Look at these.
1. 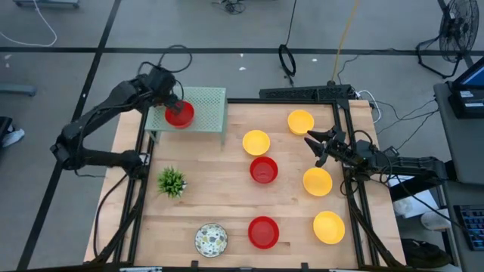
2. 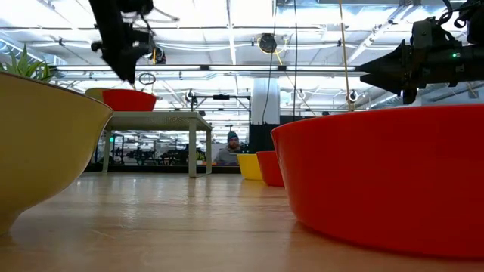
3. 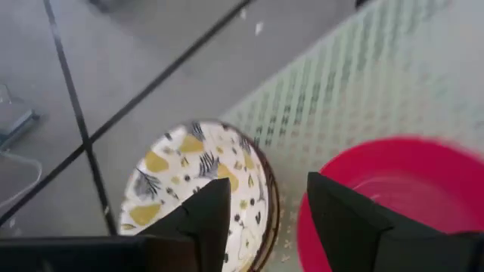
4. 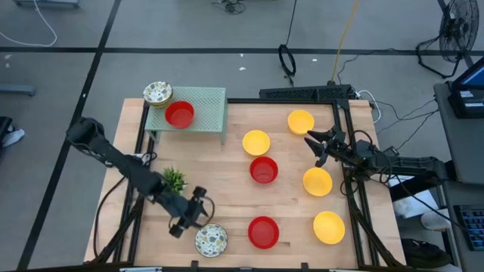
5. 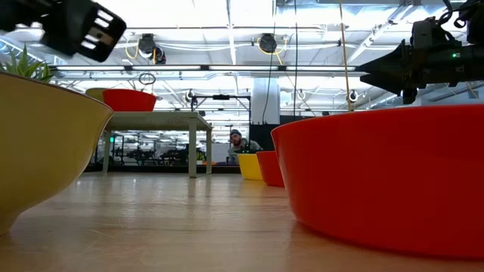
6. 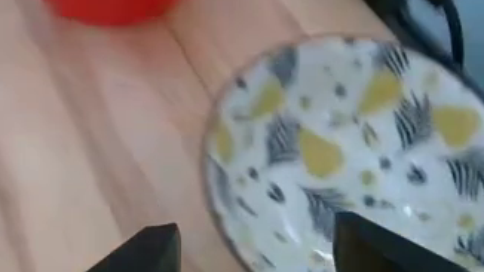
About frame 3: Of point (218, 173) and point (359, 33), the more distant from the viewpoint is point (359, 33).
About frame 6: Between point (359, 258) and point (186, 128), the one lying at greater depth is point (186, 128).
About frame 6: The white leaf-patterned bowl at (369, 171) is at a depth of 23.0 centimetres.
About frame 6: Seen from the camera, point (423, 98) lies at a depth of 21.3 centimetres.
